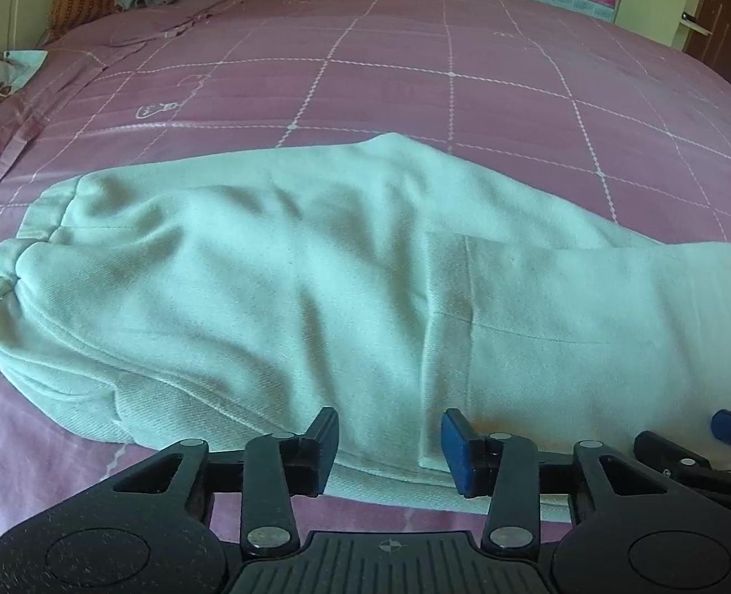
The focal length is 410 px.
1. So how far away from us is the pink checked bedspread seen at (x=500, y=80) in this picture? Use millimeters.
Close to 438 mm.
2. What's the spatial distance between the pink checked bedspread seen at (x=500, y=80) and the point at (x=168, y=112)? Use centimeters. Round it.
They're about 39 cm apart.
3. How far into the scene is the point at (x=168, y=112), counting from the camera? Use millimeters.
I'd estimate 403 mm.
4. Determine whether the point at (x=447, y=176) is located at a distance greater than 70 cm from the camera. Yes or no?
No
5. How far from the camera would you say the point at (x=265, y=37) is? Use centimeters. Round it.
It's about 52 cm away.
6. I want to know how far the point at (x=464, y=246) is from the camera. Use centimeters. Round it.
23 cm, roughly.
